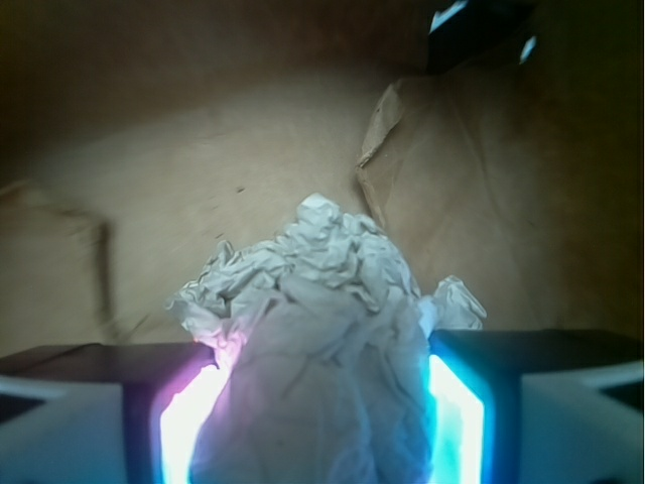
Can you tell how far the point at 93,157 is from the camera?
0.118 metres
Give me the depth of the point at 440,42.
0.123 metres
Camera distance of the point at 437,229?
0.137 metres
